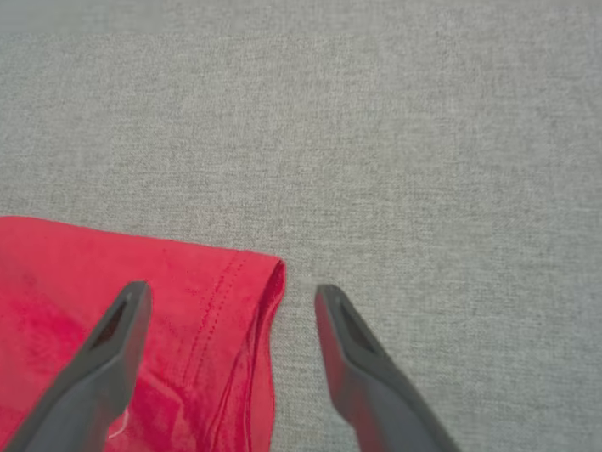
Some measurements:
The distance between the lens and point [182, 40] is 24.4cm.
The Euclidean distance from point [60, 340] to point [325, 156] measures 14.3cm.
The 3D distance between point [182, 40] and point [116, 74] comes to 4.3cm.
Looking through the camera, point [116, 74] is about 23.8cm away.
